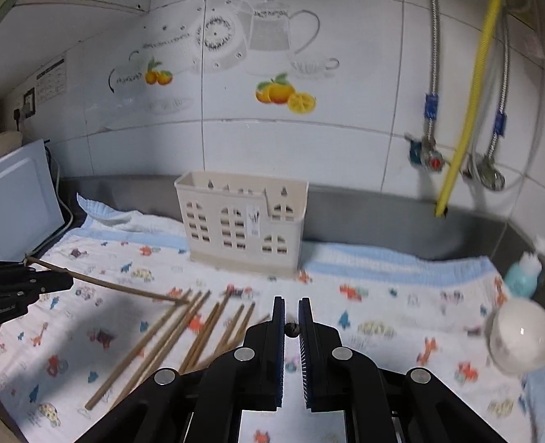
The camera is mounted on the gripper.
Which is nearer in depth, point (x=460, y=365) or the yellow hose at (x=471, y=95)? point (x=460, y=365)
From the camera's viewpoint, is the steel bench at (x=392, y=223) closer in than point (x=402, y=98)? no
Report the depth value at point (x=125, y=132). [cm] ~46.3 centimetres
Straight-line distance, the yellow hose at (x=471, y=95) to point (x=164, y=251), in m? ~0.603 metres
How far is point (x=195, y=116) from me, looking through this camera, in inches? ~16.8 inches
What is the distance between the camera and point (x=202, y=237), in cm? ~39.9 centimetres
